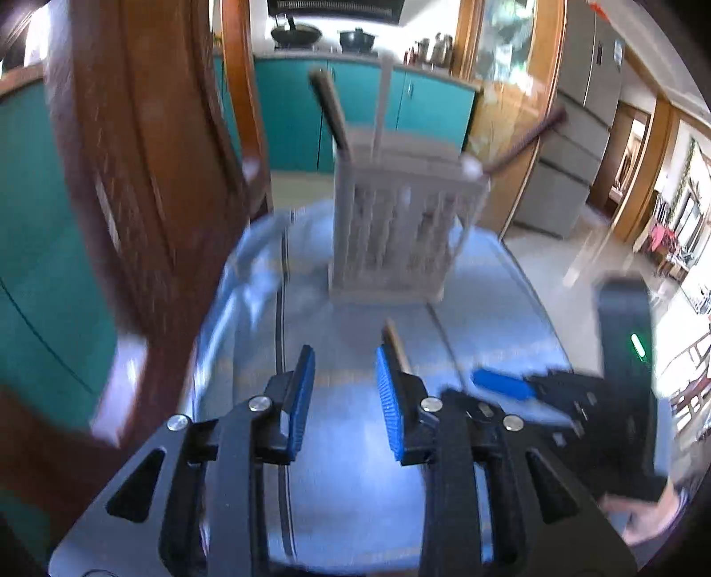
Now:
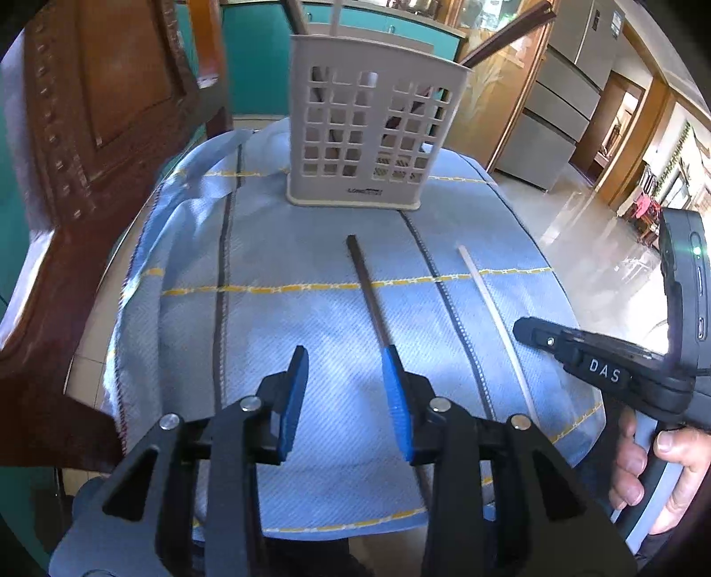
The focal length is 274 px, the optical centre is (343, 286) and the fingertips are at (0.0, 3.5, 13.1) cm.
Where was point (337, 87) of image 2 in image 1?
[376, 205]
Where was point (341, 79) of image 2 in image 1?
[379, 198]
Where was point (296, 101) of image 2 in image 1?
[340, 214]
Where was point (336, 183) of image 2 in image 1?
[373, 283]
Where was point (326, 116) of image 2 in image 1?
[367, 229]
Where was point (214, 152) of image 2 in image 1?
[258, 240]
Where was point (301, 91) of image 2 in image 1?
[345, 207]
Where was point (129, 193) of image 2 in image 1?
[202, 301]
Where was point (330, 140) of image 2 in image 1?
[369, 248]
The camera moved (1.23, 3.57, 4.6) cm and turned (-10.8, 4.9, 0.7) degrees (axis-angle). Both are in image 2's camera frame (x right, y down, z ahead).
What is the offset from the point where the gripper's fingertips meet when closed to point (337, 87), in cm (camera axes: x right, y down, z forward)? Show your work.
Match in image 1: (376, 205)
Lens distortion: too large to triangulate
Depth by eye ≈ 15.7 cm
Right of the camera ≈ -0.5 cm
Down from the camera ≈ -14.2 cm
Offset = (right, down, depth) - fingertips = (-0.5, -14.2, 15.7) - (0.0, 3.5, 13.1) = (-0.5, -17.7, 2.6) cm
Is that point where the fingertips would close? no
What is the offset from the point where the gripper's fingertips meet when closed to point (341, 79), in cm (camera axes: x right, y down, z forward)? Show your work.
Match in image 1: (379, 198)
Lens distortion: too large to triangulate
Depth by eye ≈ 15.2 cm
Right of the camera ≈ -0.2 cm
Down from the camera ≈ -14.6 cm
Offset = (right, down, depth) - fingertips = (-0.2, -14.6, 15.2) - (0.0, 3.5, 13.1) = (-0.2, -18.1, 2.1) cm
Is that point where the fingertips would close? no
